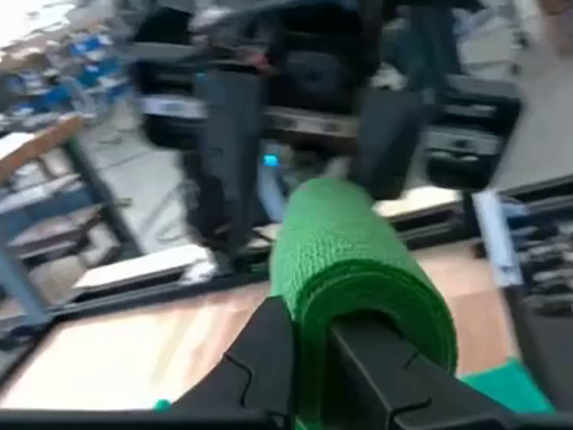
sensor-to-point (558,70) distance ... 332 cm
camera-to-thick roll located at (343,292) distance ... 9 cm
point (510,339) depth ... 49 cm
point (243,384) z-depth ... 6 cm
